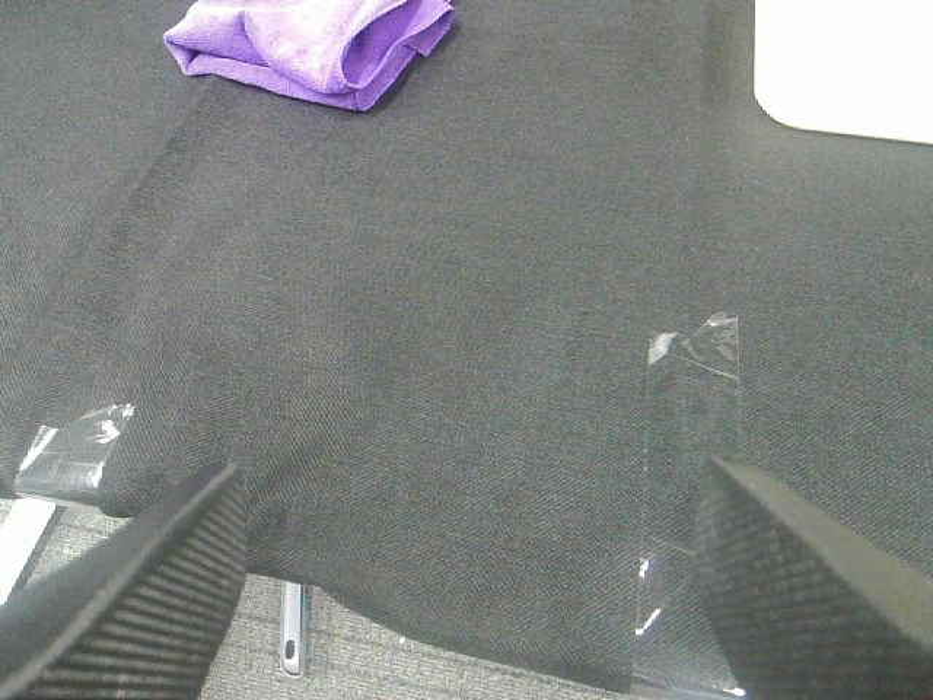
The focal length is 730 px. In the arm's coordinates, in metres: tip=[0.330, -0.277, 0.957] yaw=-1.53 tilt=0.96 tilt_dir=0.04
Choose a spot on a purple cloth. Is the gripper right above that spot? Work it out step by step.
Purple cloth: at (331, 51)
Going straight down, the gripper lands at: (457, 697)
Error right in the image ≈ -0.078 m
Error up in the image ≈ 0.362 m
Image right, in the arm's axes = (cos(yaw), sin(yaw)) = (cos(-1.53), sin(-1.53)) = (0.041, -0.999)
Image up, in the arm's axes = (-sin(yaw), cos(yaw)) = (0.999, 0.041)
Move = error right × image right + error up × image up = -0.078 × (0.041, -0.999) + 0.362 × (0.999, 0.041) = (0.358, 0.093) m
Target = tip + move = (0.330, -0.277) + (0.358, 0.093) = (0.688, -0.184) m
Length of the move = √(0.358² + 0.093²) = 0.370 m
Lined up (within 0.02 m)? 0.370 ≥ 0.02, so no
